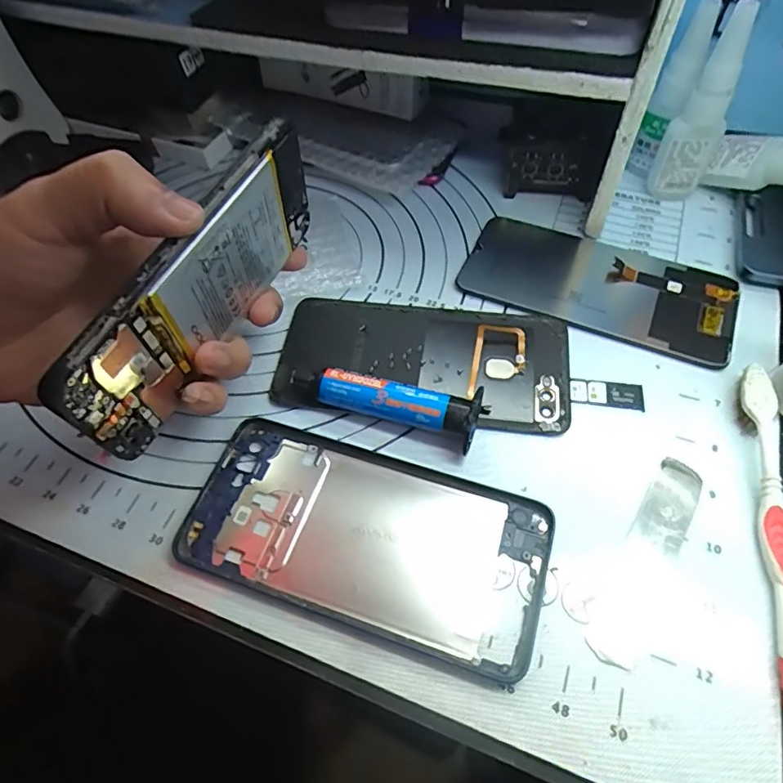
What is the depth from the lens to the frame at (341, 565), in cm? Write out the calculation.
Edge pixels: (207, 479), (543, 603)
Actual size parallel to the image plane ≈ 15.6 cm
Size in pixels = sqrt((543 - 207)^2 + (603 - 479)^2) = 358 px
Focal length ≈ 530 px
Depth = focal length * actual size / size in pixels = 530 * 15.6 / 358 = 23.1 cm
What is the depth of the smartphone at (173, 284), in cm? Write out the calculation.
Edge pixels: (296, 135), (67, 423)
Actual size parallel to the image plane ≈ 15.6 cm
Size in pixels = sqrt((296 - 67)^2 + (423 - 135)^2) = 368 px
Depth = focal length * actual size / size in pixels = 530 * 15.6 / 368 = 22.5 cm
